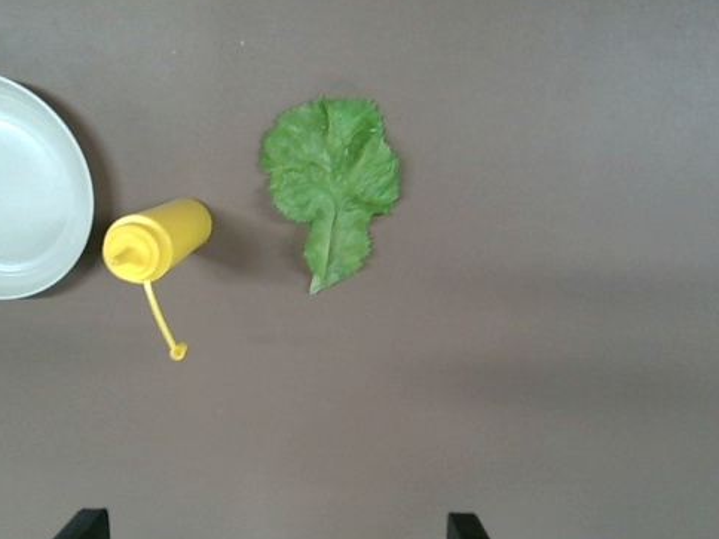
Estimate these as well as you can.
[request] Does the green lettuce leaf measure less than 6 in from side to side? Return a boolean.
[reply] true
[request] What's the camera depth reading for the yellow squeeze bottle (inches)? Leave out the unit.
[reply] 15.7
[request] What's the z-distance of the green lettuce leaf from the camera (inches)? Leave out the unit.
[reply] 19.7
